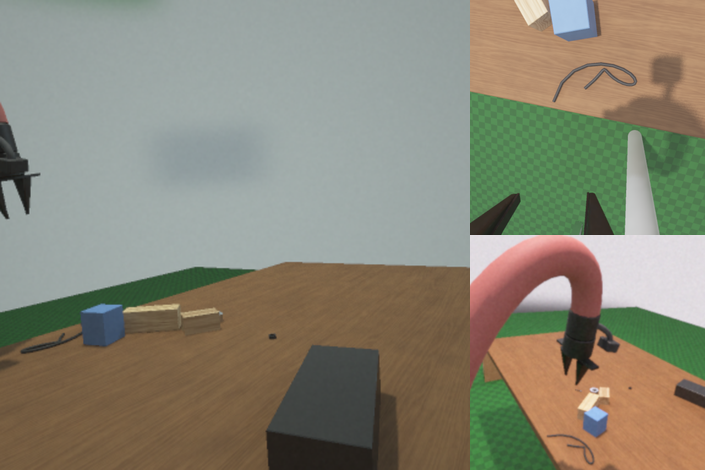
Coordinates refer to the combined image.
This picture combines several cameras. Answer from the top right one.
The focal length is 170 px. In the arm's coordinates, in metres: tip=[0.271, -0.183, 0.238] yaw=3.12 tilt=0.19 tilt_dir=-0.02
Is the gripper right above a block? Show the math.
Block: at (573, 19)
Where the gripper would land: (608, 107)
Offset right in the image ≈ -0.046 m
Offset up in the image ≈ 0.145 m
Image right, in the arm's axes = (cos(yaw), sin(yaw)) = (cos(3.12), sin(3.12)) = (-1.000, 0.022)
Image up, in the arm's axes = (-sin(yaw), cos(yaw)) = (-0.022, -1.000)
Move = offset right × image right + offset up × image up = -0.046 × (-1.000, 0.022) + 0.145 × (-0.022, -1.000) = (0.043, -0.146) m
Goal = tip + move = (0.271, -0.183) + (0.043, -0.146) = (0.314, -0.329) m
Length of the move = √(0.043² + (-0.146)²) = 0.152 m
Lined up (within 0.02 m)? 0.152 ≥ 0.02, so no
